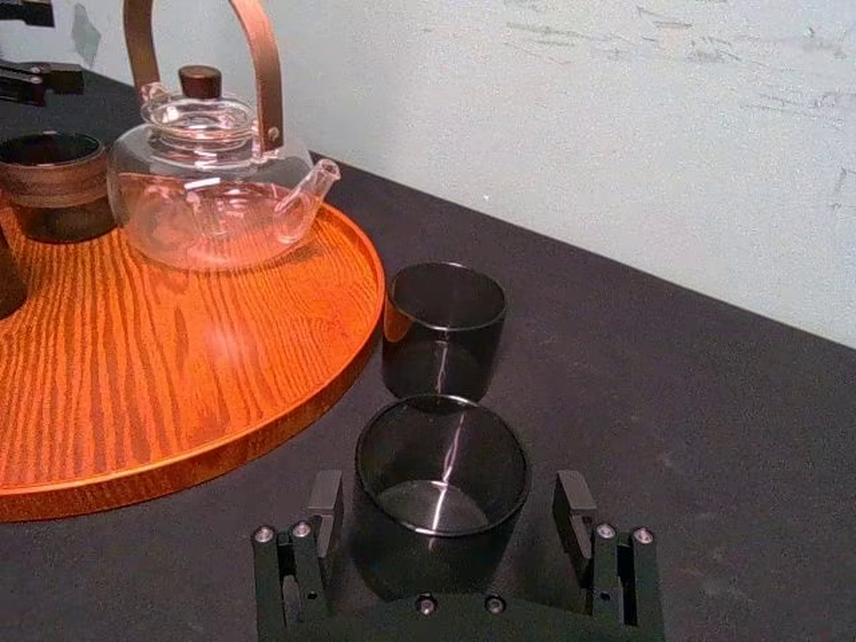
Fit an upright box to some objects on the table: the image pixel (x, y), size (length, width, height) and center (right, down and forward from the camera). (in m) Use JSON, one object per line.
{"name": "black glass cup", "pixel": [442, 484], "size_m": [0.075, 0.068, 0.053], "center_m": [0.003, 0.072, 0.217]}

